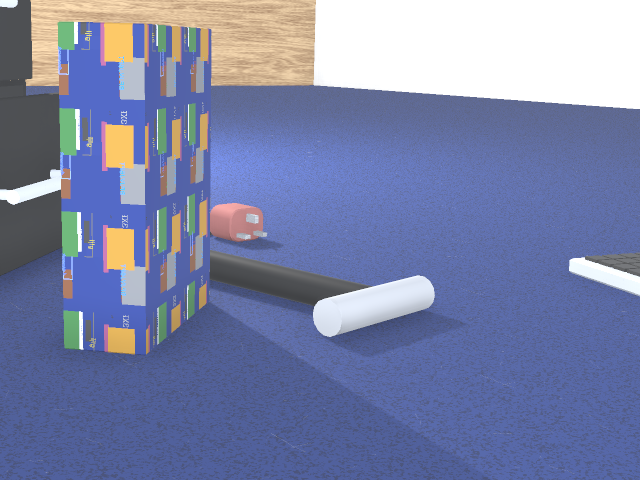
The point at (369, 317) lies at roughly 0.717m from the camera.
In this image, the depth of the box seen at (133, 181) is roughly 0.628m.
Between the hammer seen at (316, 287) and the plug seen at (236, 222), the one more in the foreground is the hammer.
